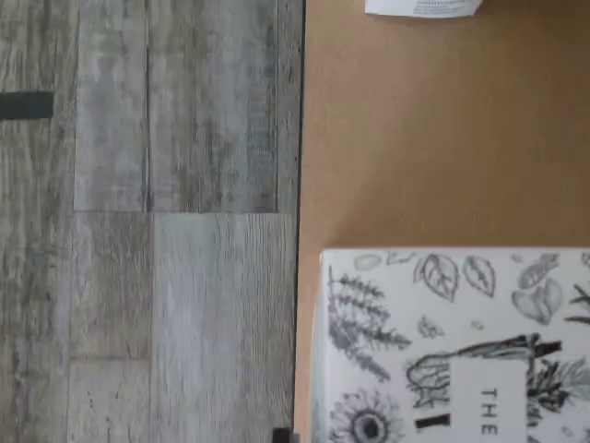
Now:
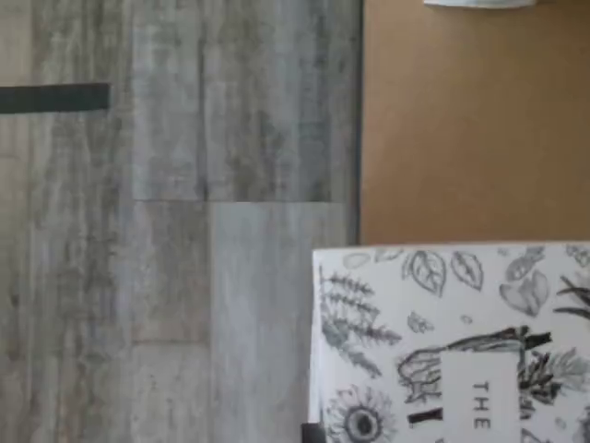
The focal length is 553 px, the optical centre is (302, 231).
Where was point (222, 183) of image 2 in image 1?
[167, 193]
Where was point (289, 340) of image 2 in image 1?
[235, 355]
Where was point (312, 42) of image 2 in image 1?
[260, 52]
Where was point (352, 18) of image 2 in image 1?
[301, 29]
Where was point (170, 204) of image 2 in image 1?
[112, 214]
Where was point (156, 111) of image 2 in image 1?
[100, 119]
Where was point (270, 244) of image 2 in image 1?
[216, 255]
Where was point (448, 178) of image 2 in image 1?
[387, 186]
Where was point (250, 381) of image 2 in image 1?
[193, 399]
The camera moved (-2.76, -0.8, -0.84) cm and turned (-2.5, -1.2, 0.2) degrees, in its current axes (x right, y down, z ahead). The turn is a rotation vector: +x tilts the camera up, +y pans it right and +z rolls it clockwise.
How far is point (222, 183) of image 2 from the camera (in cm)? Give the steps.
Match in image 1: (167, 193)
Lens distortion: small
Without the rotation = (167, 193) rotated by (2.5, 1.2, -0.2) degrees = (179, 169)
Disparity in x = 179 - 222 = -43 px
Pixels from centre = 179 - 302 = -123 px
Depth = (focal length × move right - pixels from centre × move ahead) / disparity = (553 × (-2.76) - (-123) × (-0.84)) / (-43) = (-1526.28 - 103.32) / (-43) = -1629.6 / (-43) = 37.9 cm
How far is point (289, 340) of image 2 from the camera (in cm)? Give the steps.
Match in image 1: (235, 355)
Lens distortion: small
Without the rotation = (235, 355) rotated by (2.5, 1.2, -0.2) degrees = (248, 330)
Disparity in x = 248 - 289 = -41 px
Pixels from centre = 248 - 302 = -54 px
Depth = (focal length × move right - pixels from centre × move ahead) / disparity = (553 × (-2.76) - (-54) × (-0.84)) / (-41) = (-1526.28 - 45.36) / (-41) = -1571.64 / (-41) = 38.3 cm
